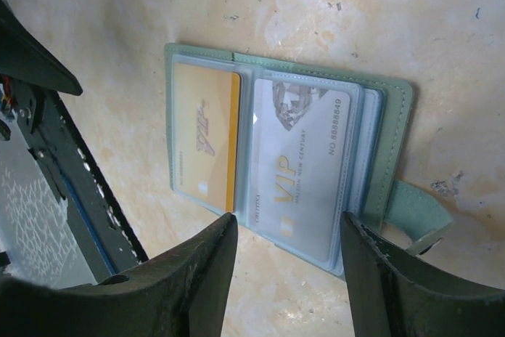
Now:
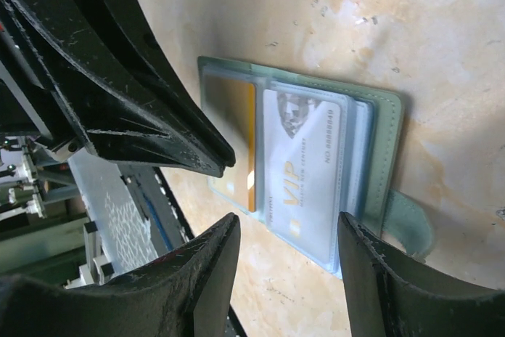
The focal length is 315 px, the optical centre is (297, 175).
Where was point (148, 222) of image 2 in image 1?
[65, 202]
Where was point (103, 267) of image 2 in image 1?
out of view
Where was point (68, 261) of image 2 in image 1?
out of view
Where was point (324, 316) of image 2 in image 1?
[267, 289]
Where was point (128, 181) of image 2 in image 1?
[40, 155]
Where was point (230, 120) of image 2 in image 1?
moved
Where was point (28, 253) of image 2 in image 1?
out of view
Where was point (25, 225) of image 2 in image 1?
out of view
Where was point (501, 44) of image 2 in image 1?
[445, 41]
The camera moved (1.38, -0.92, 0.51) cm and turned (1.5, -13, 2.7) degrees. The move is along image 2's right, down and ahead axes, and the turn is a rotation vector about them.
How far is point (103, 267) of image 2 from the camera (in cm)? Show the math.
Same point in image 1: out of view, so can't triangulate
Depth by eye ≈ 73.8 cm
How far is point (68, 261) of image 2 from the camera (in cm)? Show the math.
Same point in image 1: out of view, so can't triangulate
Depth by eye ≈ 502.8 cm
